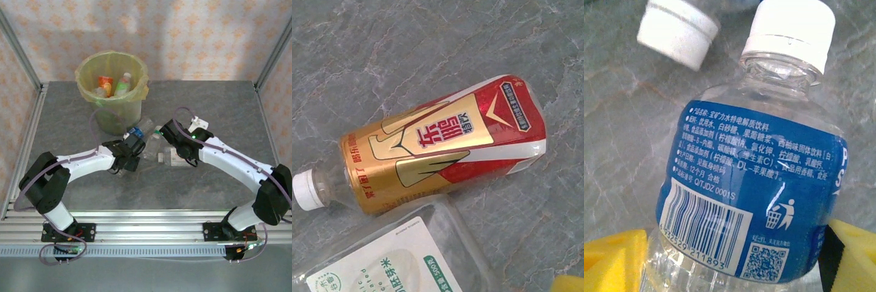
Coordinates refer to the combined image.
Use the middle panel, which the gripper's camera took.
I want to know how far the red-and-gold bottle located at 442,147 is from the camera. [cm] 19.9 cm
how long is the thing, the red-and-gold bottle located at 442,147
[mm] 180 mm
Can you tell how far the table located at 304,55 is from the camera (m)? 0.306 m
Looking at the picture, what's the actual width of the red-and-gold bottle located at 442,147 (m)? 0.060 m
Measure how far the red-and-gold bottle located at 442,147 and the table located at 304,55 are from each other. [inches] 7.6 in
